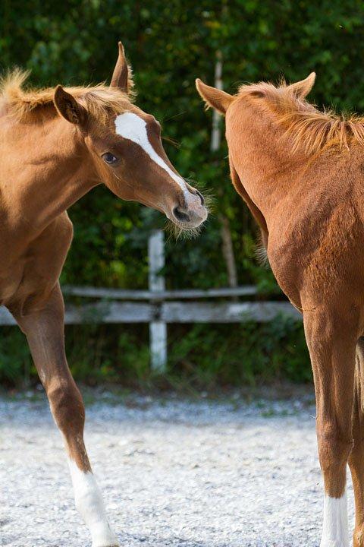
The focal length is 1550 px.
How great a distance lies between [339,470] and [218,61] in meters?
8.62

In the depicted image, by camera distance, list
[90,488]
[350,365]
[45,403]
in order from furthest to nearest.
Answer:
1. [45,403]
2. [90,488]
3. [350,365]

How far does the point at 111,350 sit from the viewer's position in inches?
584

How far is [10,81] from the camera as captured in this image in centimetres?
722

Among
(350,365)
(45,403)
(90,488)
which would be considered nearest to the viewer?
(350,365)

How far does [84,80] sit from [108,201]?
115 centimetres

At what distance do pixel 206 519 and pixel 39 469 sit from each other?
2311 millimetres

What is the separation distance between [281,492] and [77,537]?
157 cm

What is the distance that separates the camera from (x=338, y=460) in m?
5.78

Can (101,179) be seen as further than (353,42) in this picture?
No

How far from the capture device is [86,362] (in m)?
14.3

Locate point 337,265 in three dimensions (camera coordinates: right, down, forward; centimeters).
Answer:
(57, -3, 571)

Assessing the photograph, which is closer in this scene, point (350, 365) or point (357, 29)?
point (350, 365)

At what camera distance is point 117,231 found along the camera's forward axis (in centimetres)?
1465

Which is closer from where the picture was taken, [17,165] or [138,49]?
[17,165]

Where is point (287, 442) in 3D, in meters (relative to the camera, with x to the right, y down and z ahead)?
(0.73, 1.18, 10.80)

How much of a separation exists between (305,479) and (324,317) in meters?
3.38

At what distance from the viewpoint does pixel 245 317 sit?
1402cm

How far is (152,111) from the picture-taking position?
14.0 metres

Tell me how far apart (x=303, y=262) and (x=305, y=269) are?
0.09ft

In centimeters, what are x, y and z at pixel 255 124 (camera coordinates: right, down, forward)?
(31, -63, 658)

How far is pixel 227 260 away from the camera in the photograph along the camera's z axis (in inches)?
569

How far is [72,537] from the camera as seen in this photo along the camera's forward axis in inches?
282
